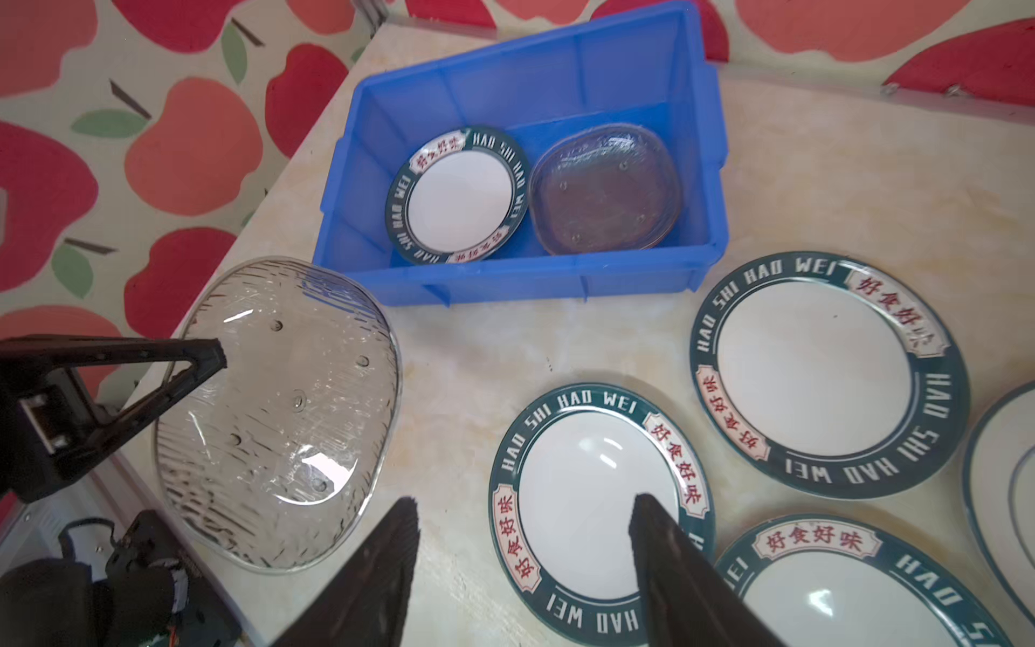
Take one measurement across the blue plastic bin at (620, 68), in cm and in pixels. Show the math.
Real span ≈ 37.4 cm
Edge pixels: (330, 168), (726, 143)
Span in the image = √((726 − 330)² + (168 − 143)²) = 397 px
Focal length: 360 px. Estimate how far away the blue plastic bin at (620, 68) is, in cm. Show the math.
Distance = focal length × real span / span in the image = 360 × 37.4 / 397 = 33.9 cm
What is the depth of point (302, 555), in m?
0.189
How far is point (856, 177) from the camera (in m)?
0.335
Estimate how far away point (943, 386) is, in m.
0.261
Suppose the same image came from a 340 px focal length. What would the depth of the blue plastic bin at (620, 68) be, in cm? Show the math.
Distance = focal length × real span / span in the image = 340 × 37.4 / 397 = 32.0 cm
